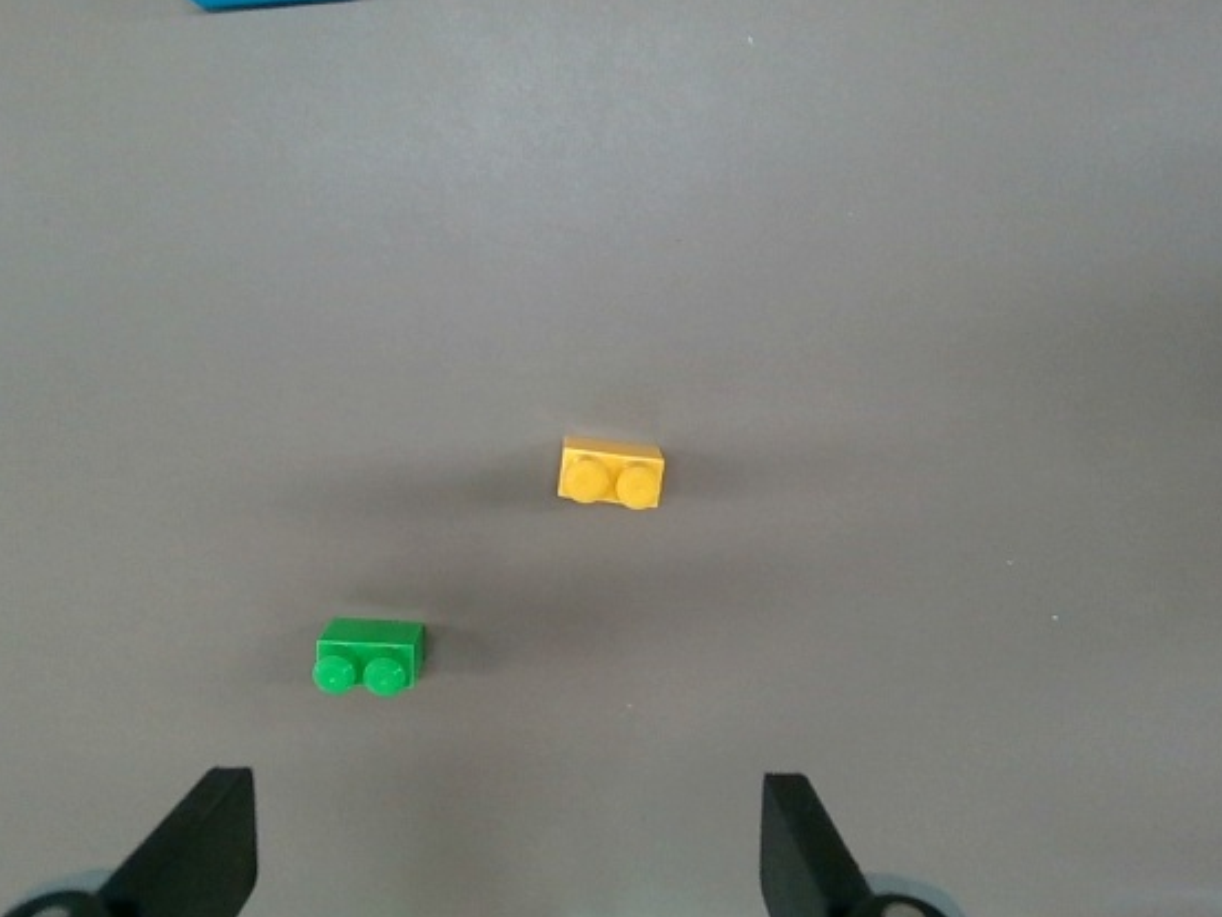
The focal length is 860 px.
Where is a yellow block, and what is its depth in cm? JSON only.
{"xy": [612, 472], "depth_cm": 52.0}
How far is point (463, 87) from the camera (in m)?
0.51
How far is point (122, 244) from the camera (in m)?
0.52
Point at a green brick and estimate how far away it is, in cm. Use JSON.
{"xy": [375, 654], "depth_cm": 54.8}
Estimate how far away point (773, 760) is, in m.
0.61
